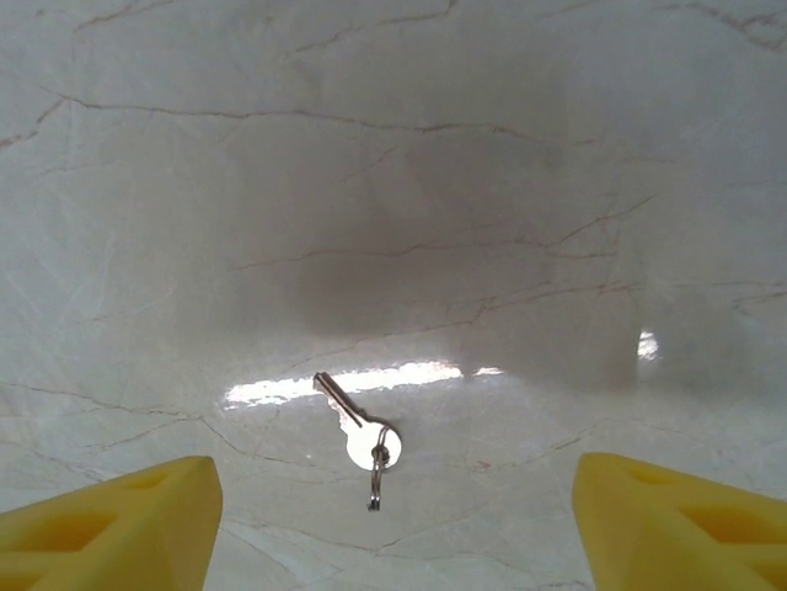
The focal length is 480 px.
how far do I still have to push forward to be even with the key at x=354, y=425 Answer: 3.0 cm along the approach axis.
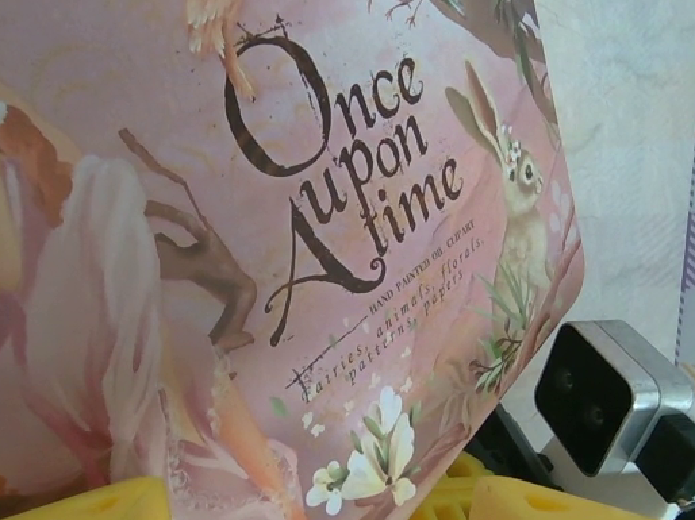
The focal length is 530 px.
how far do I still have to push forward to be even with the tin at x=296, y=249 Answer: 3.6 cm along the approach axis.
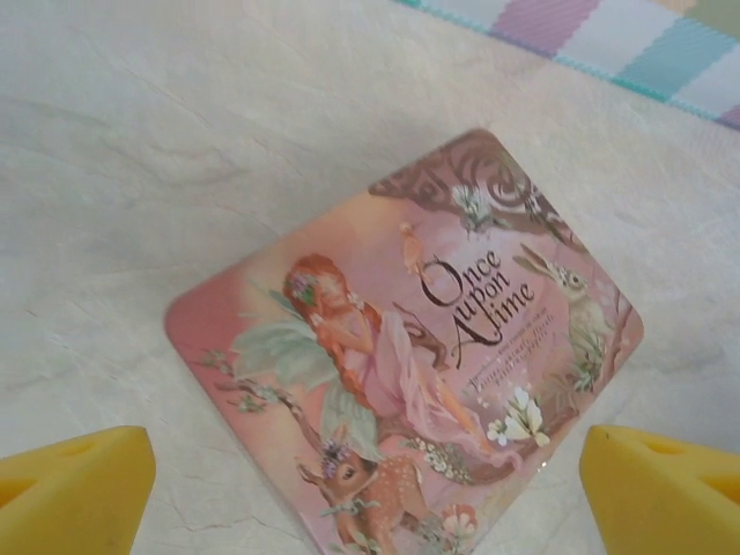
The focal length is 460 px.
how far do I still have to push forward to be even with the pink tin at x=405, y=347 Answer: 12.9 cm along the approach axis.
